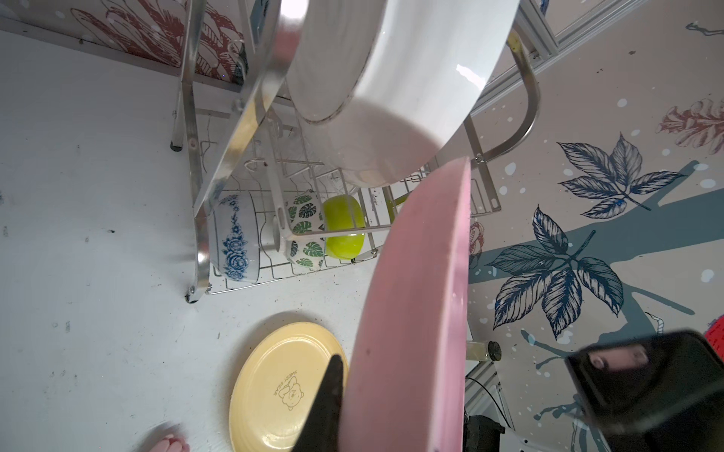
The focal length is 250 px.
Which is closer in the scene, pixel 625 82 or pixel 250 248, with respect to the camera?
pixel 250 248

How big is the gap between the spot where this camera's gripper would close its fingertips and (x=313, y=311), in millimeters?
413

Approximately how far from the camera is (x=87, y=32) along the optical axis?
38.8cm

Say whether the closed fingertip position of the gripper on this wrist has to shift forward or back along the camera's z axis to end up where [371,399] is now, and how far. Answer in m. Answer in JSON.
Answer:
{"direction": "back", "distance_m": 0.032}

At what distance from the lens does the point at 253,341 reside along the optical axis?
405 mm

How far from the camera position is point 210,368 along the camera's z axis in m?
0.360

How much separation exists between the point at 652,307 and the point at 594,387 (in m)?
0.639

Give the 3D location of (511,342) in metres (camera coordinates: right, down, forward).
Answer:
(0.453, 0.343, 0.760)

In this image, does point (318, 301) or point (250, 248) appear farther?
point (318, 301)

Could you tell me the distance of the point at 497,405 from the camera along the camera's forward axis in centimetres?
76.0

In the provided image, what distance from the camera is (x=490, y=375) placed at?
0.779 m

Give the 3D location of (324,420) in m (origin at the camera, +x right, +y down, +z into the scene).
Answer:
(-0.009, 0.046, 0.063)

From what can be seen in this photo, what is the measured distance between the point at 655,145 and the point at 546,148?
19.1cm

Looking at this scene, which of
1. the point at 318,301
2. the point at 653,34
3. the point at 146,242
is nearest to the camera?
the point at 146,242

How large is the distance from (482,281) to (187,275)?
795mm

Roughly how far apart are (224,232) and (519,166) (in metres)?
0.762

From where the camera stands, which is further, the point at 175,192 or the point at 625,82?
the point at 625,82

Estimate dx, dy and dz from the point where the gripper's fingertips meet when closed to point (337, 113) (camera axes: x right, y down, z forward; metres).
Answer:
(-0.013, -0.110, 0.057)

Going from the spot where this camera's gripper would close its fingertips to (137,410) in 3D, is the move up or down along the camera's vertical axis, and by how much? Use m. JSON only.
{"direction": "down", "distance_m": 0.163}

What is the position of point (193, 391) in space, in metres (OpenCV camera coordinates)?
(-0.225, 0.216, 0.342)

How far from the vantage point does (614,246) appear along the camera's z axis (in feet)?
1.905

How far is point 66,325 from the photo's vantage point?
29.0 cm

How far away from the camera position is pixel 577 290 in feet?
2.088

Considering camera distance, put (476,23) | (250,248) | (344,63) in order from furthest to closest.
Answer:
(250,248) → (344,63) → (476,23)

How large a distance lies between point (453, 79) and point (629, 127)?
2.334 feet

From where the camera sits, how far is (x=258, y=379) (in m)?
0.388
